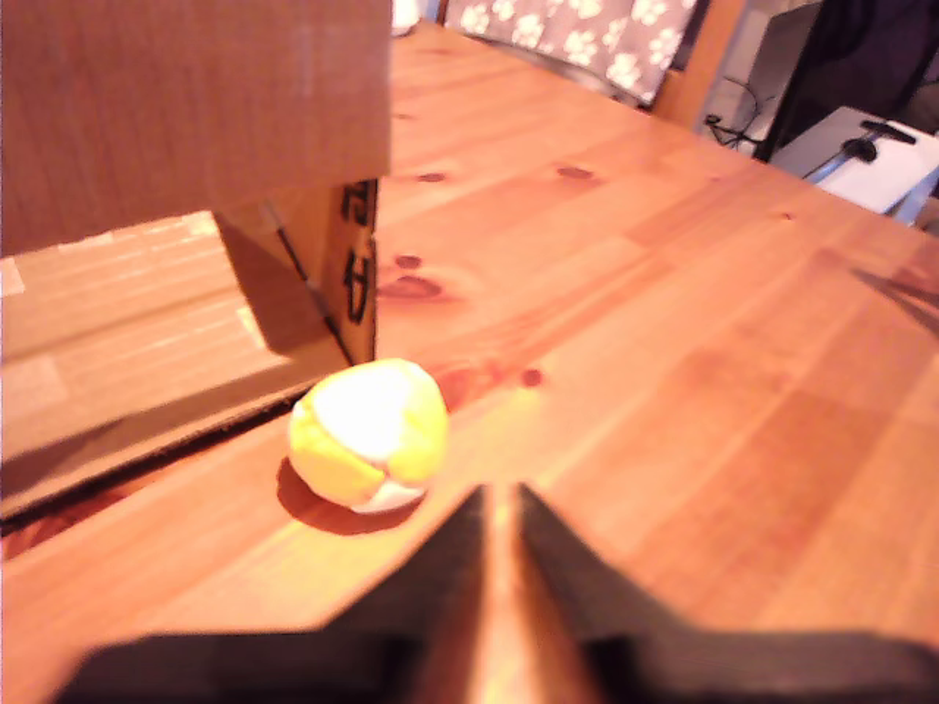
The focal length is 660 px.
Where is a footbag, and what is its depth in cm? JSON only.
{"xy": [368, 434], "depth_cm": 22.0}
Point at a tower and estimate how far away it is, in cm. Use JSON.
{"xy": [192, 103], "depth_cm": 18.0}
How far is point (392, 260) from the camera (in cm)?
37.4
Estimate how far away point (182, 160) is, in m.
0.19
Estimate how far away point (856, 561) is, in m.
0.26
